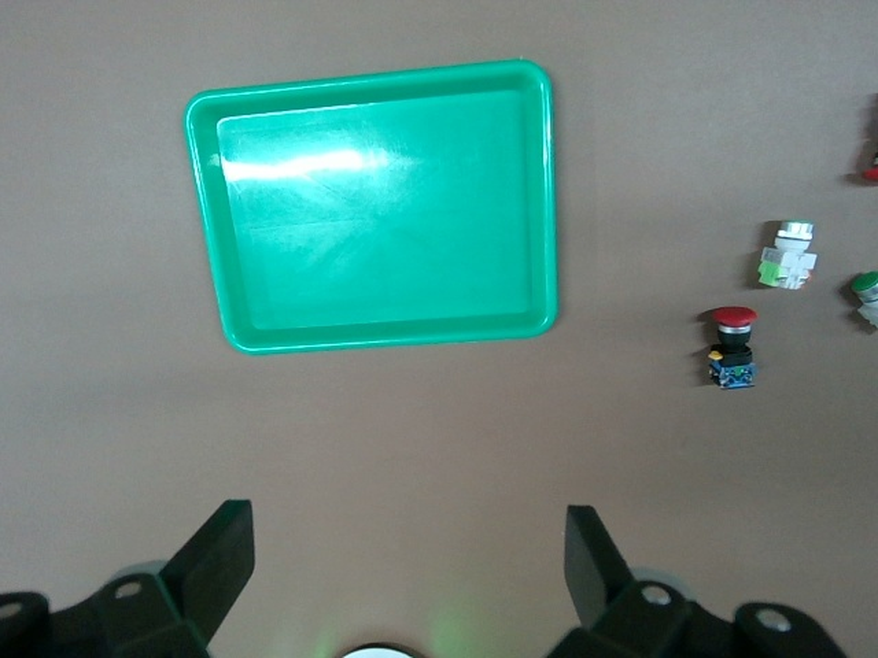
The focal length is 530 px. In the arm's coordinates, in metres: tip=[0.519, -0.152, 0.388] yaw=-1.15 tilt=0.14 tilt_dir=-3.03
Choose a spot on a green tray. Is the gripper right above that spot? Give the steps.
Green tray: at (379, 206)
Spot straight below the gripper: (449, 310)
Error right in the picture ~ -0.068 m
Error up in the picture ~ 0.106 m
Picture right, in the arm's axes = (cos(yaw), sin(yaw)) = (cos(-1.15), sin(-1.15)) = (0.408, -0.913)
Picture up, in the arm's axes = (-sin(yaw), cos(yaw)) = (0.913, 0.408)
Move = error right * picture right + error up * picture up = -0.068 * (0.408, -0.913) + 0.106 * (0.913, 0.408) = (0.069, 0.105) m
Goal = tip + move = (0.519, -0.152) + (0.069, 0.105) = (0.588, -0.047) m
Length of the move = sqrt(0.069**2 + 0.105**2) = 0.126 m
Lined up (within 0.02 m)? 0.126 >= 0.02, so no
